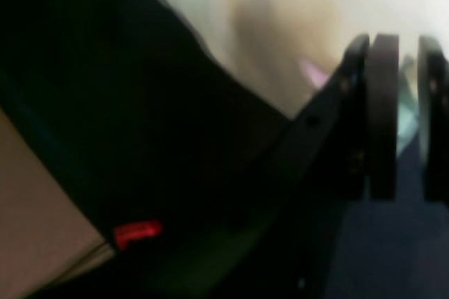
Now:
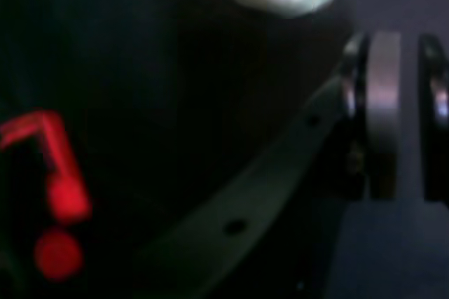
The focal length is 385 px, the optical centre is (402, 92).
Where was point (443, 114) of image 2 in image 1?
on the gripper
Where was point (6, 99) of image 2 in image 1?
[120, 204]
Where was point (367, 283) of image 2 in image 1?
out of view
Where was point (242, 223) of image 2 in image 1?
on the gripper
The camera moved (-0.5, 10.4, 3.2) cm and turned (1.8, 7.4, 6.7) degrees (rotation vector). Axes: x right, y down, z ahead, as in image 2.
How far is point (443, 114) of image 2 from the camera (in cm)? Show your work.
Match in image 1: it moves with the camera, so can't triangulate
Depth by eye: about 8.8 cm
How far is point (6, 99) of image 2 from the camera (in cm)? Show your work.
Match in image 1: (120, 204)
Lens distortion: too large to triangulate
Depth by eye: about 19.7 cm
